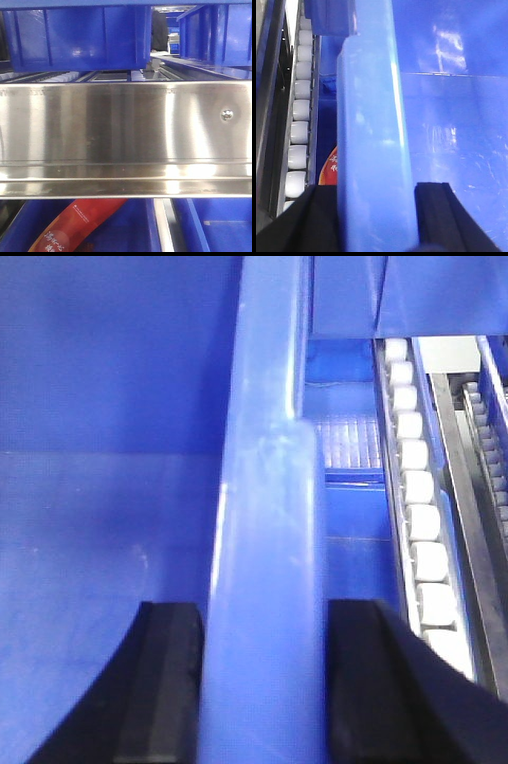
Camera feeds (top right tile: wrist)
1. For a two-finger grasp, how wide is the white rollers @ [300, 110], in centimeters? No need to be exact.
2
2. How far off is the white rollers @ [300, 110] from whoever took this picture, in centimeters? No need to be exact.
41
